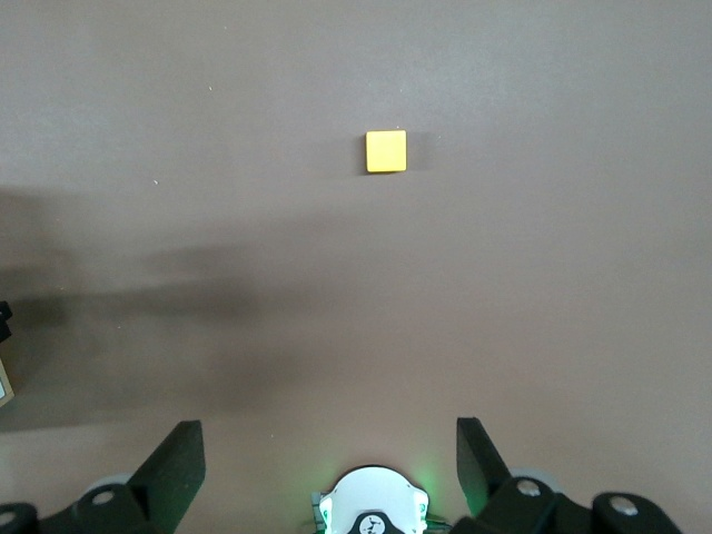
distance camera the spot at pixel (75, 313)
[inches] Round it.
26 inches

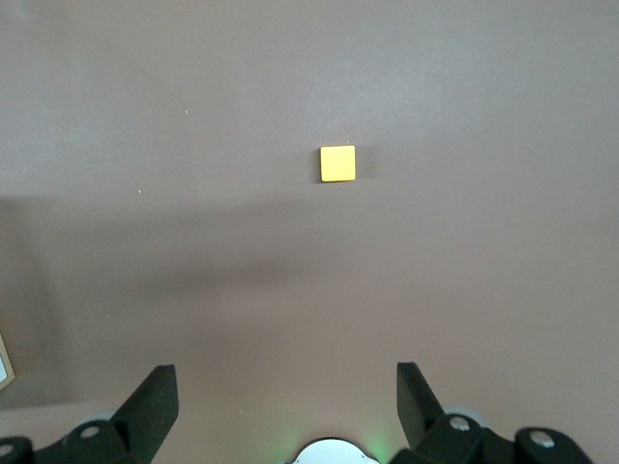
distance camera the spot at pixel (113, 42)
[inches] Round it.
22 inches

